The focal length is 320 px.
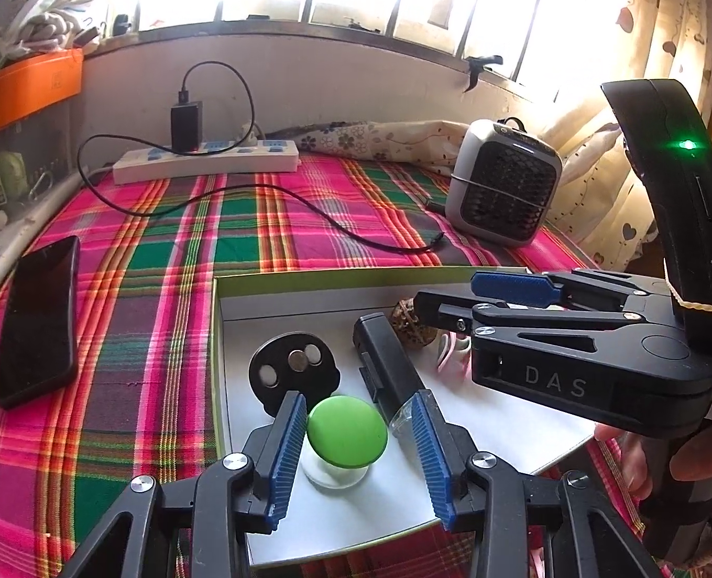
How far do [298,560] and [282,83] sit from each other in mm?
552

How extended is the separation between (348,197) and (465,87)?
36.7 cm

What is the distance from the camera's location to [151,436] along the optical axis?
0.410ft

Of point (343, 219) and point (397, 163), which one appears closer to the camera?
point (343, 219)

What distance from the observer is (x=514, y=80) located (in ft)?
1.647

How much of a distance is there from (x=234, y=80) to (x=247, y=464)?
0.523 m

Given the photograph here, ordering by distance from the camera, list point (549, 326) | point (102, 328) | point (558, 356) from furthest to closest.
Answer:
point (102, 328), point (549, 326), point (558, 356)

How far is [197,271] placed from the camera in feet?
0.726

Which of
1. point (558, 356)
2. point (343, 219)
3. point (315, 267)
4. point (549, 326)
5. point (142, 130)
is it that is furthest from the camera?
point (142, 130)

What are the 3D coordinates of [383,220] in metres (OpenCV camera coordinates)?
(0.029, -0.073, 0.333)

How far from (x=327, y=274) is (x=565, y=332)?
5.35 inches

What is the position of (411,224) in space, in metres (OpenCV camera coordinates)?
(0.059, -0.070, 0.340)

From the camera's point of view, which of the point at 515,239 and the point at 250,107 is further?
the point at 250,107

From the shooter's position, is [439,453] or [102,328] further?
[102,328]

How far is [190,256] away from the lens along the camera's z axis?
0.232m

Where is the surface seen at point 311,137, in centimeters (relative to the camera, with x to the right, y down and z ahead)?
(-6.9, -24.0, 46.7)

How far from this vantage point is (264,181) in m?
0.361

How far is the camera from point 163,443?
124 millimetres

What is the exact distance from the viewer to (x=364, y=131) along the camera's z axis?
46.1 cm

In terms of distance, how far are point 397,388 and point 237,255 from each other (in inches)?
6.53

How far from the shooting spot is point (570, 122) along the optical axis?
1.483 ft

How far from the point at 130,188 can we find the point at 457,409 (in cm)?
42.3

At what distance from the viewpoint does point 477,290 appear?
19.4cm
